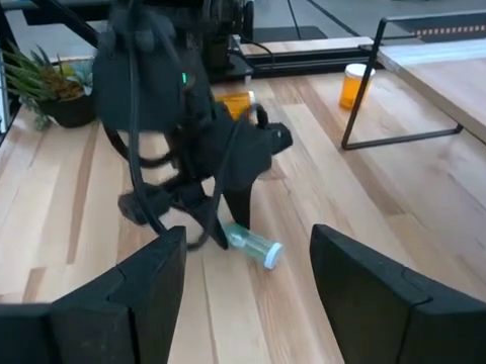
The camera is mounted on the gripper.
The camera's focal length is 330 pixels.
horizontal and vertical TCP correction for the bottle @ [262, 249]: Right by 33 millimetres, down by 123 millimetres
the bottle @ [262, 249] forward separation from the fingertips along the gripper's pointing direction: 192 millimetres
